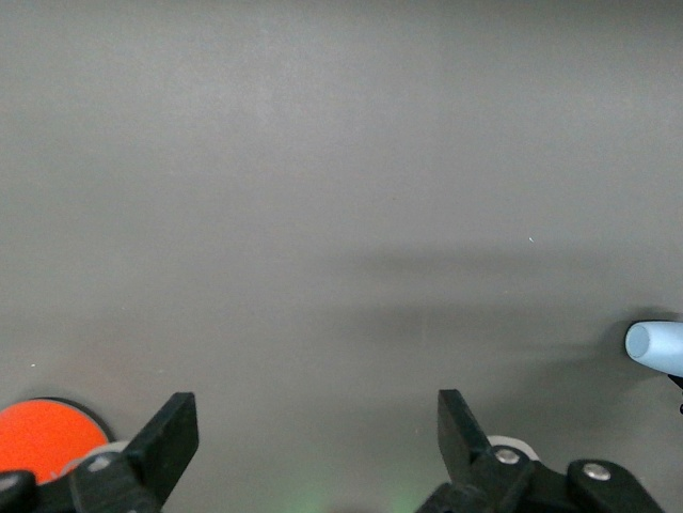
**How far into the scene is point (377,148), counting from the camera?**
About 51.6 centimetres.

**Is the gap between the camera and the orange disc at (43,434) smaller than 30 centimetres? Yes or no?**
No.

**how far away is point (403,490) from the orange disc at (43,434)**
About 54.0 centimetres.

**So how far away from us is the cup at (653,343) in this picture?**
About 52.7 centimetres.

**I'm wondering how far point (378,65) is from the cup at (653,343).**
About 49.4 centimetres.

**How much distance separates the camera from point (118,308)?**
About 56.9 centimetres.

